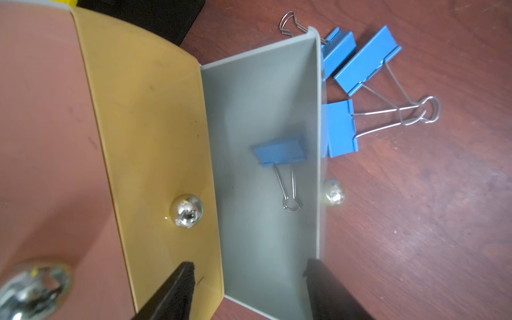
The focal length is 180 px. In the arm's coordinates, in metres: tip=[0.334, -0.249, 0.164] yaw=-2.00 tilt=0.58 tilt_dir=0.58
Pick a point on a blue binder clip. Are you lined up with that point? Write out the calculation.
Blue binder clip: pixel (381, 48)
Spot straight below the gripper: (310, 187)
Error right in the image ~ 0.058 m
Error up in the image ~ 0.134 m
Image right, in the arm's axes = (cos(yaw), sin(yaw)) = (cos(-2.00), sin(-2.00)) = (-0.416, -0.909)
Image up, in the arm's axes = (-sin(yaw), cos(yaw)) = (0.909, -0.416)
Move = error right * image right + error up * image up = 0.058 * (-0.416, -0.909) + 0.134 * (0.909, -0.416) = (0.098, -0.108) m
Goal = tip + move = (0.334, -0.249) + (0.098, -0.108) = (0.432, -0.357) m
Distance to move = sqrt(0.098**2 + (-0.108)**2) = 0.146 m
Lined up (within 0.02 m)? 0.146 >= 0.02, so no
